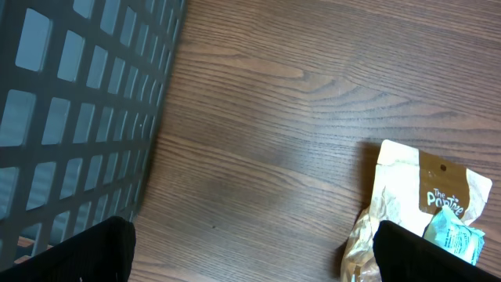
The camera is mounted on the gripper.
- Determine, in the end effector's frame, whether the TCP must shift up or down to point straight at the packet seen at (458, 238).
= down
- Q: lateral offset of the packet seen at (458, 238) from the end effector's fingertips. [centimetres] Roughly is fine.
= right 20
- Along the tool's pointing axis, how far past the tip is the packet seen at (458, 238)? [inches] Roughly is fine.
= 4
